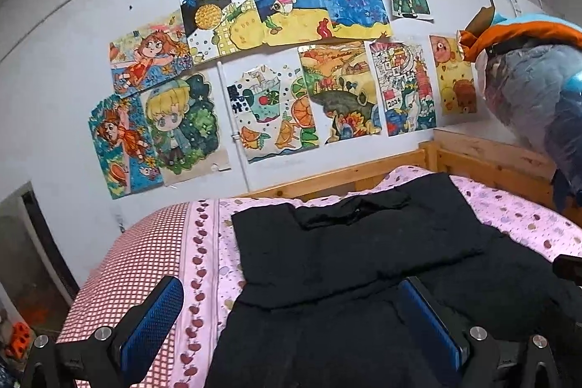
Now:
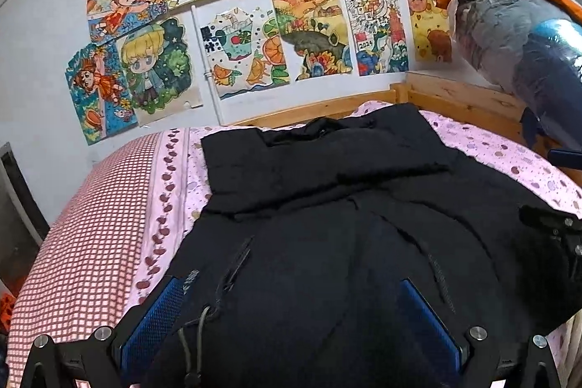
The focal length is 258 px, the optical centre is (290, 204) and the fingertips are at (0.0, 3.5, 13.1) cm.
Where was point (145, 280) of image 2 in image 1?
[183, 382]
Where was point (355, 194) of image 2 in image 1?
[394, 288]
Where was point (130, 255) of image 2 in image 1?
[164, 348]
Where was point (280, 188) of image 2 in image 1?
[318, 285]
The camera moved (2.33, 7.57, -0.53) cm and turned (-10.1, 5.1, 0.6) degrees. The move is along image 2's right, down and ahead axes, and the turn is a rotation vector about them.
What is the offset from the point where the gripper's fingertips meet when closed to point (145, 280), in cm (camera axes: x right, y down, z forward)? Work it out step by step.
Same point in image 1: (183, 382)
Lens distortion: too large to triangulate
Depth by eye ≈ 25.5 cm
Right of the camera ≈ -16.7 cm
Down from the camera ≈ 8.7 cm
Offset = (right, down, depth) - fingertips = (-16.7, 8.7, 25.5) - (0.0, 3.5, 13.1) = (-16.7, 5.2, 12.4) cm
Between the fingers? no
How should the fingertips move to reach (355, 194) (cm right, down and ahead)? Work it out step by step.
Same point in image 1: (394, 288)
Lens distortion: too large to triangulate
Depth by eye ≈ 36.1 cm
Right of the camera ≈ 9.4 cm
Down from the camera ≈ -1.6 cm
Offset = (right, down, depth) - fingertips = (9.4, -1.6, 36.1) - (0.0, 3.5, 13.1) = (9.4, -5.1, 23.0) cm
Between the fingers? no
